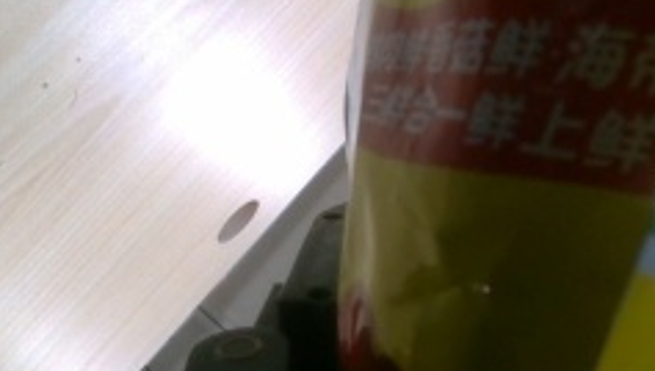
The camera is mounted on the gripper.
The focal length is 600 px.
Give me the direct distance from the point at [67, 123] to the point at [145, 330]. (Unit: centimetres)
39.6
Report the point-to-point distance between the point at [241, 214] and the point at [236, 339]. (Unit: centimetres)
56.7
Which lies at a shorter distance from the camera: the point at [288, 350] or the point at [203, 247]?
point at [288, 350]
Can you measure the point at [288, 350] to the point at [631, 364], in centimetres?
4.2
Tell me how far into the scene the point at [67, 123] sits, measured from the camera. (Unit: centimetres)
31.6
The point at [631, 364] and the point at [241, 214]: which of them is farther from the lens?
point at [241, 214]
